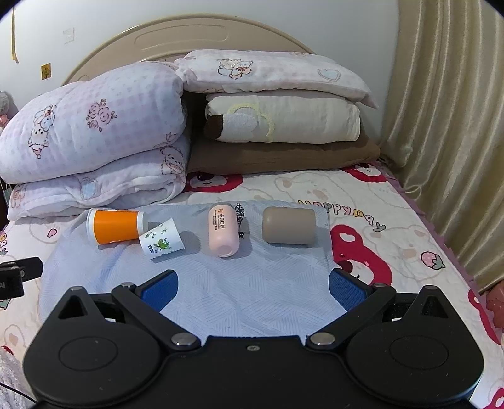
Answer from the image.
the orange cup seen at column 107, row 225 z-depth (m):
0.438
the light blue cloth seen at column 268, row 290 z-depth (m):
0.412
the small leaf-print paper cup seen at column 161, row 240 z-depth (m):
0.427
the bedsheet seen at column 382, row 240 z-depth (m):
0.539
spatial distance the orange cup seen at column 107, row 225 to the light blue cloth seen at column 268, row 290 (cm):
36.1
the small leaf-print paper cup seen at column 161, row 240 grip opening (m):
0.057
